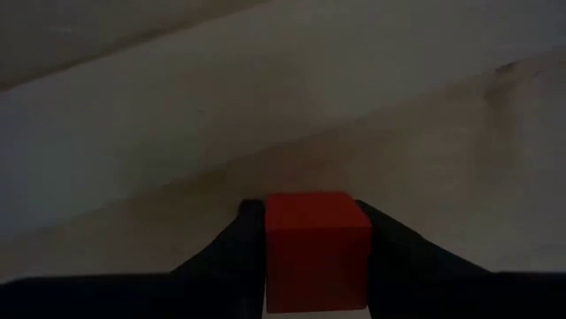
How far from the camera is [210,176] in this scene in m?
0.098

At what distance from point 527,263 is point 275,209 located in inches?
4.41

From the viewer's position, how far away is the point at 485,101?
0.100m

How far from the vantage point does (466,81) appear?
3.83 inches

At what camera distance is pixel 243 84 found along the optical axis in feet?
0.302

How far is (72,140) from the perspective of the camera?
9.2 cm

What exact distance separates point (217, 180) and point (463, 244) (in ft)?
0.327

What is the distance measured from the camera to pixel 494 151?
0.105m

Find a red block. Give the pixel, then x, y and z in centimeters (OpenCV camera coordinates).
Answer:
[316,248], at (0.9, 2.4, 7.9)

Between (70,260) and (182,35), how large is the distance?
0.089 meters

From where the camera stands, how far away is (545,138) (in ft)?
0.345

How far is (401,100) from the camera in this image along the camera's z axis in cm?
9.7

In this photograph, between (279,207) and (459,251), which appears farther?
(459,251)

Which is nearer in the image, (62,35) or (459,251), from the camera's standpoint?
(62,35)

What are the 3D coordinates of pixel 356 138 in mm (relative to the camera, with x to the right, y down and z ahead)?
(25, -8, 99)

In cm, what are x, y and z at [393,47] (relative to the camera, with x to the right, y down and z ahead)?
(3.5, -3.7, 9.3)

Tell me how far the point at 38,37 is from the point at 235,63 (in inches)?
2.28
